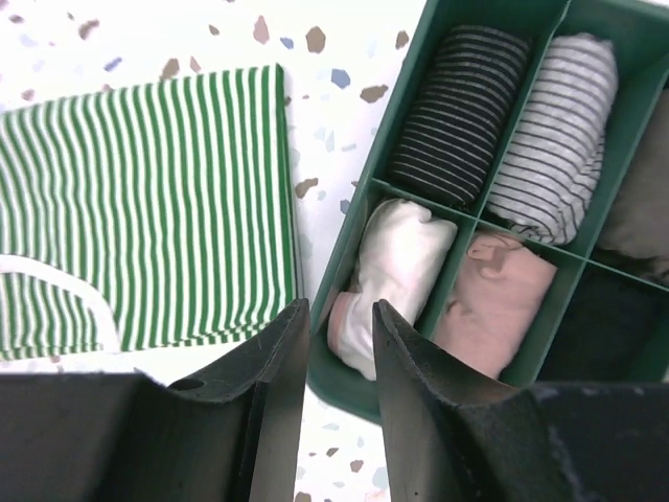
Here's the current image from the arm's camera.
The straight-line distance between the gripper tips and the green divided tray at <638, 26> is 0.207 m.
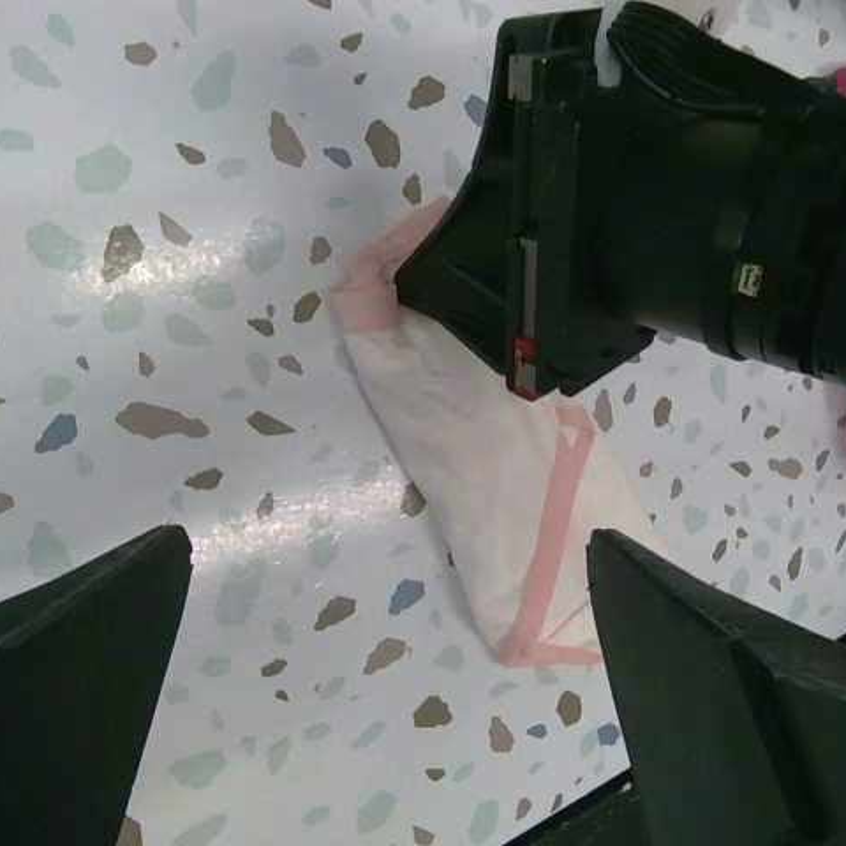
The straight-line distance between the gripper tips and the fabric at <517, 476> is 0.164 m.
